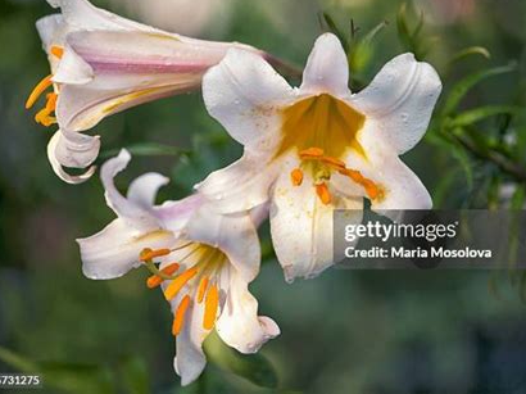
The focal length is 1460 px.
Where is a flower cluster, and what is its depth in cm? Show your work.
Position in the image: (235, 199)
Edge pixels: (35, 87), (427, 207)
Size in the image = √((427 − 35)² + (207 − 87)²) = 410 px
Actual size ≈ 20.5 cm
Depth = focal length × actual size ÷ size in the image = 1460 × 20.5 ÷ 410 = 73.0 cm
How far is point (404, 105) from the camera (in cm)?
70.6
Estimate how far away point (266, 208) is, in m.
0.74
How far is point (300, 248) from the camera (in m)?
0.72
